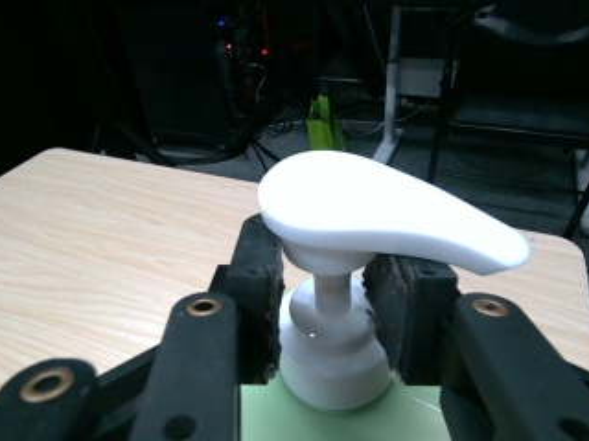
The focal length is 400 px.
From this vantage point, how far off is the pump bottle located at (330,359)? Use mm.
Approximately 129 mm.

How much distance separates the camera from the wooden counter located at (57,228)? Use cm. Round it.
It's roughly 51 cm from the lens.

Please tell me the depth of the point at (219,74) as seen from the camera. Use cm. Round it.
It's roughly 163 cm from the lens.

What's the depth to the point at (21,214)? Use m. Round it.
Somewhere near 0.55 m.

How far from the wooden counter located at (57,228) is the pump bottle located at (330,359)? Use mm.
Around 498 mm, point to point.

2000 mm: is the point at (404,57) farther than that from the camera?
No.

